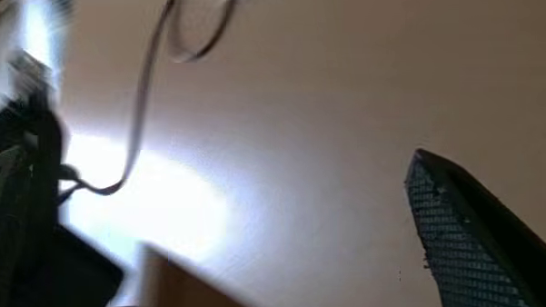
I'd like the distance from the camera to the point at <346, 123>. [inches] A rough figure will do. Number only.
21
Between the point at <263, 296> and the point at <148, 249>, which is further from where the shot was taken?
point at <148, 249>
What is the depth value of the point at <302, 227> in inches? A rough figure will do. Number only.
22
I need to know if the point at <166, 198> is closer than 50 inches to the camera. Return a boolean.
true
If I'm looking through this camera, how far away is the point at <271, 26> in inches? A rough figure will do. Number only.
24
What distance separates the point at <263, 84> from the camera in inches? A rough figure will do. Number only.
24
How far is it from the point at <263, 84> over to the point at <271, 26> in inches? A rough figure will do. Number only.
2
